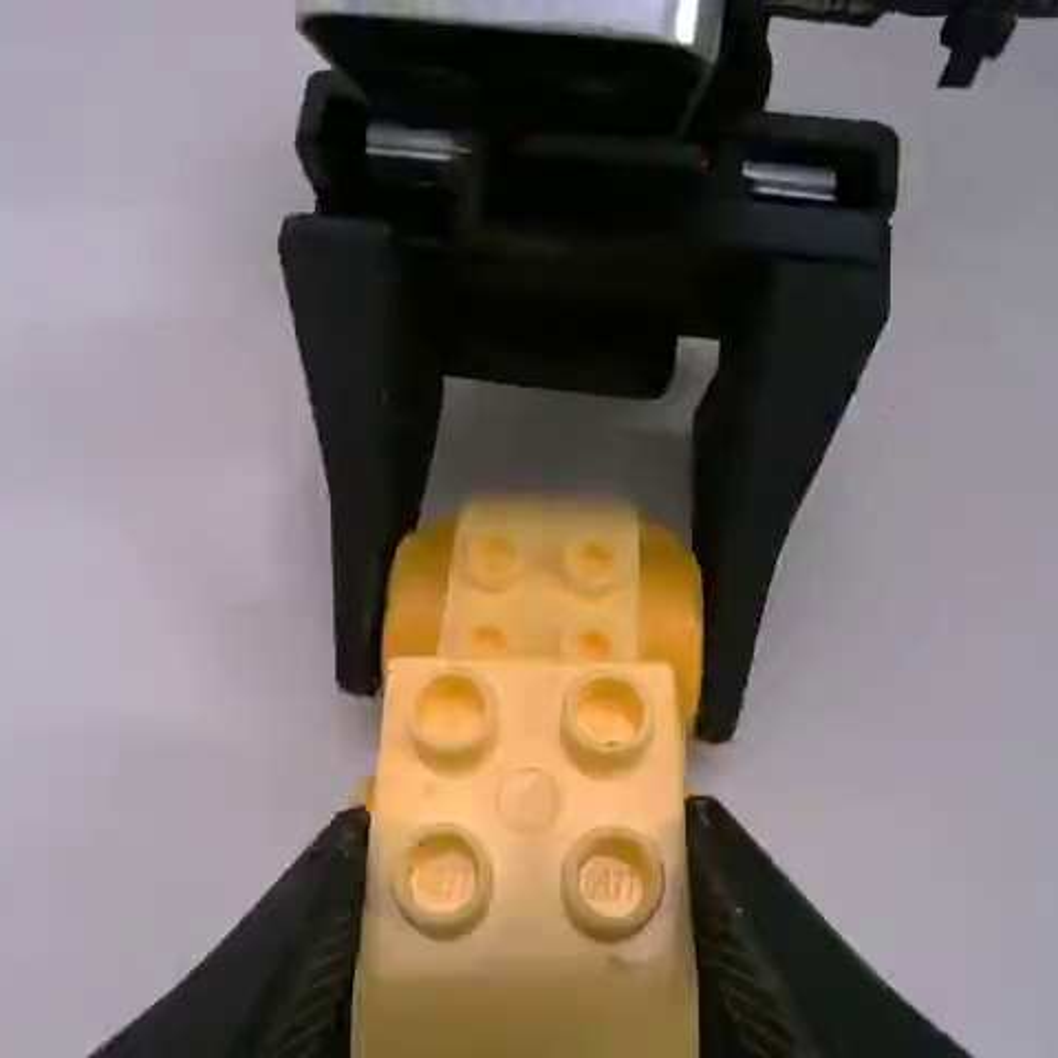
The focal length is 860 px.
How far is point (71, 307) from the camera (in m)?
0.240
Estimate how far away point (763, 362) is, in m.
0.136
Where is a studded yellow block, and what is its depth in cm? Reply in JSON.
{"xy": [523, 931], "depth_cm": 8.1}
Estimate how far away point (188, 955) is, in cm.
15.0
